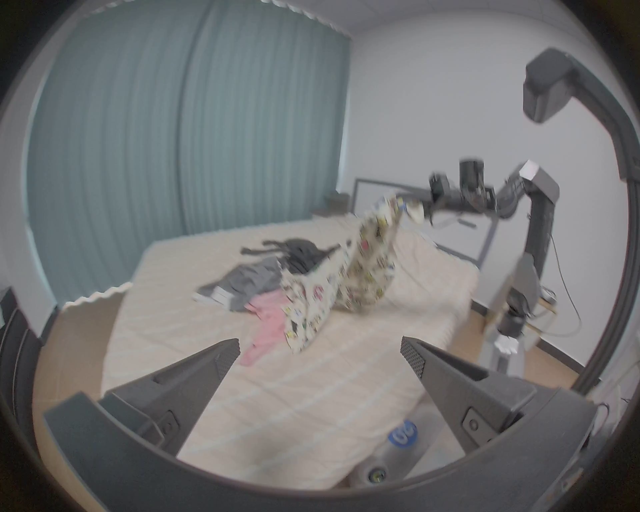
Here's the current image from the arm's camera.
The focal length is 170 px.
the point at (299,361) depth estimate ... 15.5 inches
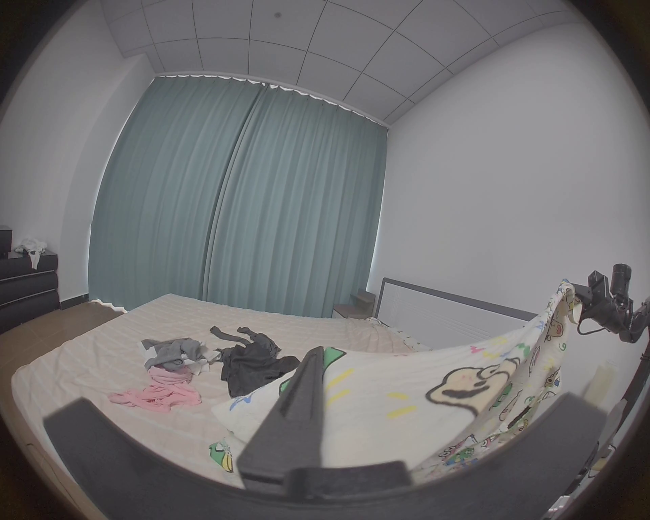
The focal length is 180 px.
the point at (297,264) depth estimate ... 69.2 inches
